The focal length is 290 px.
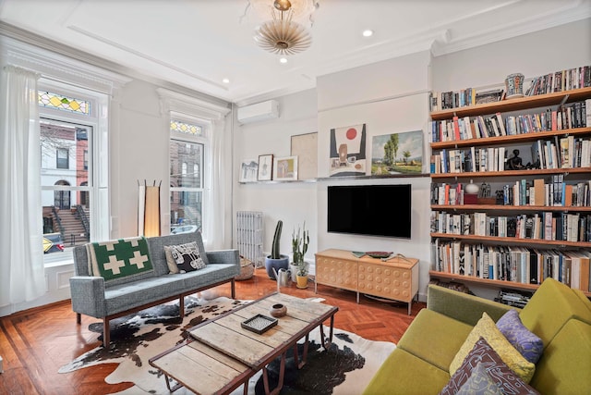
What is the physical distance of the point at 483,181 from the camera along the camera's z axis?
3.20m

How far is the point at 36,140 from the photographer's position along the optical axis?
126 inches

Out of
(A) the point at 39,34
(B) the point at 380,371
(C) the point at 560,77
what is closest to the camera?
(B) the point at 380,371

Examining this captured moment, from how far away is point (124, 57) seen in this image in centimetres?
372

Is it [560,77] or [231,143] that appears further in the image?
[231,143]

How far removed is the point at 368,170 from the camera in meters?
3.77

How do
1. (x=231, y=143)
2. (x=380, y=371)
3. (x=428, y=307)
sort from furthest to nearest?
(x=231, y=143), (x=428, y=307), (x=380, y=371)

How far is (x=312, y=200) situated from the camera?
4660mm

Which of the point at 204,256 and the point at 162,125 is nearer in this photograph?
the point at 204,256

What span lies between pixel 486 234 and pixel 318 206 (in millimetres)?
2091

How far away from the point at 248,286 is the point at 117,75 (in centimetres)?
339

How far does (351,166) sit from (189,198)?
290 cm

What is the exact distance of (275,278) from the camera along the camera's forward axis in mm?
4500

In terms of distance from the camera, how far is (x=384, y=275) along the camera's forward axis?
3.28 m

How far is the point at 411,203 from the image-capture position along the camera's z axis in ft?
11.4

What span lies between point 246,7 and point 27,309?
13.0 ft

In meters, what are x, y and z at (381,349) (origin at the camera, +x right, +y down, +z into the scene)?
(0.73, 1.27, 2.44)

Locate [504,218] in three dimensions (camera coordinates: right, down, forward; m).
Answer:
(2.11, 0.21, 2.92)

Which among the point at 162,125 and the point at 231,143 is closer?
the point at 162,125

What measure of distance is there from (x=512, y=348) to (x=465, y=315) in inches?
34.0

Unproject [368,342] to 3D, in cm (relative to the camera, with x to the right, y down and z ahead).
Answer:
(64, 127, 254)

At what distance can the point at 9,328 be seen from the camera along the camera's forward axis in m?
2.81

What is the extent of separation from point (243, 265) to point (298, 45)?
318 cm
